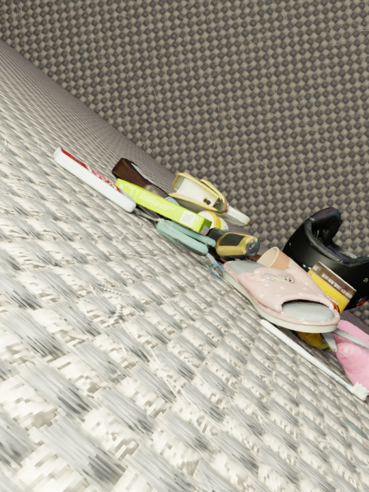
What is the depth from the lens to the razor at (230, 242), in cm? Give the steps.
Opposite edges: (207, 235), (259, 245)
Physical size parallel to the image plane ≈ 8.9 cm
Apparent size = √((259 − 207)² + (245 − 235)²) = 53 px
Focal length ≈ 630 px
Depth = focal length × physical size ÷ apparent size = 630 × 8.9 ÷ 53 = 105.8 cm
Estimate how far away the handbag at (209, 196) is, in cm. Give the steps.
Opposite edges: (170, 193), (250, 223)
Physical size parallel to the image plane ≈ 17.5 cm
Apparent size = √((250 − 170)² + (223 − 193)²) = 85 px
Depth = focal length × physical size ÷ apparent size = 630 × 17.5 ÷ 85 = 129.7 cm
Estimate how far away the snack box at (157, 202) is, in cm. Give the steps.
Opposite edges: (115, 185), (209, 228)
Physical size parallel to the image plane ≈ 16.9 cm
Apparent size = √((209 − 115)² + (228 − 185)²) = 103 px
Depth = focal length × physical size ÷ apparent size = 630 × 16.9 ÷ 103 = 103.4 cm
